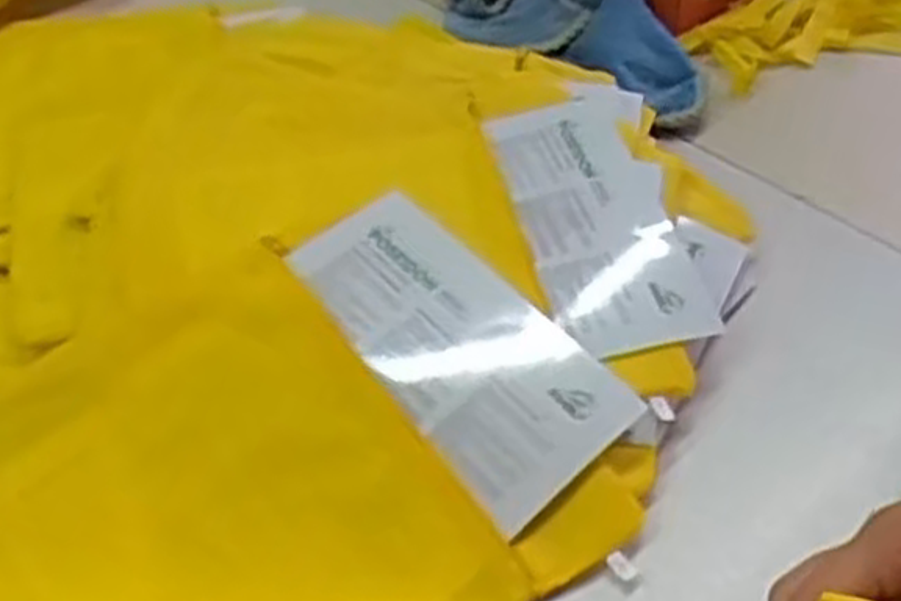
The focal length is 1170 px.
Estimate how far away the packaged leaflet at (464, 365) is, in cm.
62.7
